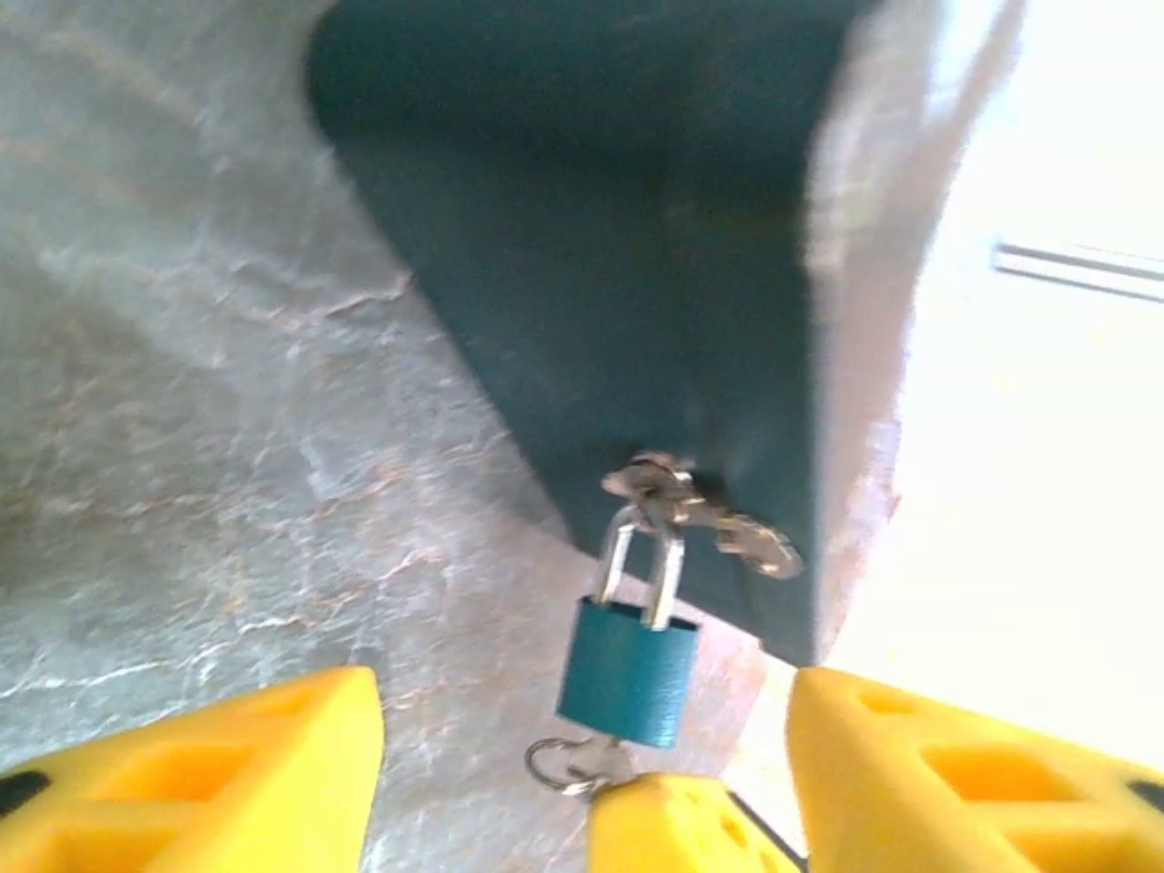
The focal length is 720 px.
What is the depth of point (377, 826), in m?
0.175
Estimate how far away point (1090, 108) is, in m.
0.541
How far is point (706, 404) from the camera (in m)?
0.097
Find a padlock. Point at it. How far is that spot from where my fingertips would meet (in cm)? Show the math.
Where the fingertips would meet: at (582, 703), depth ≈ 9.4 cm
Padlock: at (632, 653), depth ≈ 13.9 cm
Ahead = object depth - fingertip depth = 13.9 - 9.4 = 4.5 cm
Right of the fingertips ≈ 1.0 cm
Down from the fingertips ≈ 0.7 cm
Distance = √(ahead² + right² + down²) = √(4.5² + 1.0² + 0.7²) = 4.7 cm
